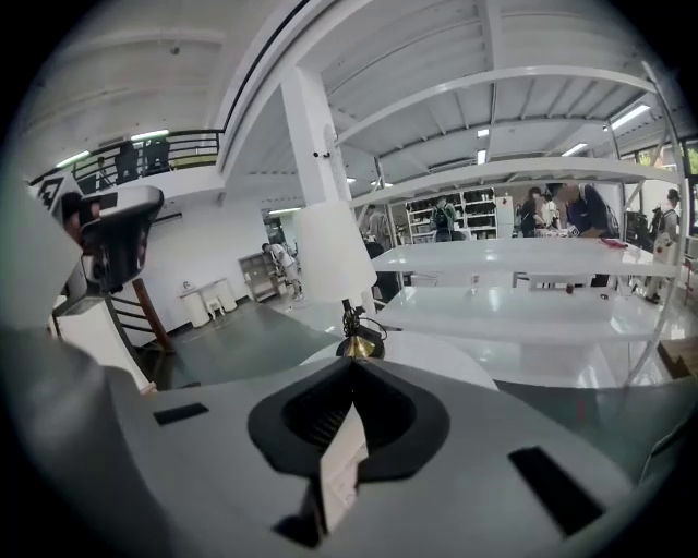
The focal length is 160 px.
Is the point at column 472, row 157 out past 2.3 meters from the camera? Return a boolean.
true
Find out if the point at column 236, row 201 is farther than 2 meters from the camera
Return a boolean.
true
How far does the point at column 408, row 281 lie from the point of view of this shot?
approx. 1.92 meters
